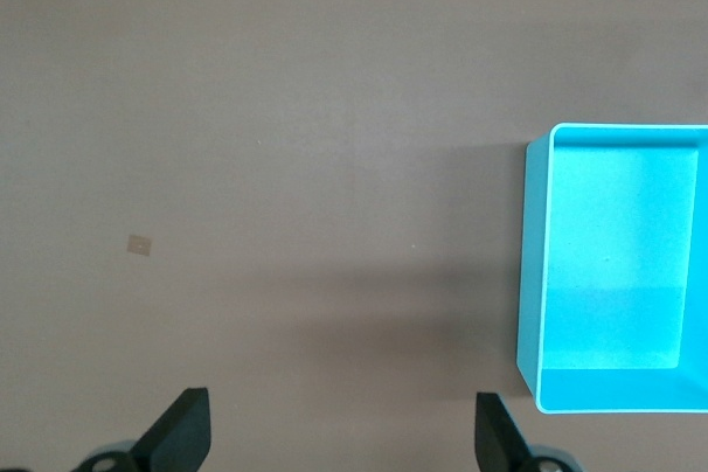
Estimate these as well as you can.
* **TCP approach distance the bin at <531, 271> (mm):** 376
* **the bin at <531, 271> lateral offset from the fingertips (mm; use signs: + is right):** 199
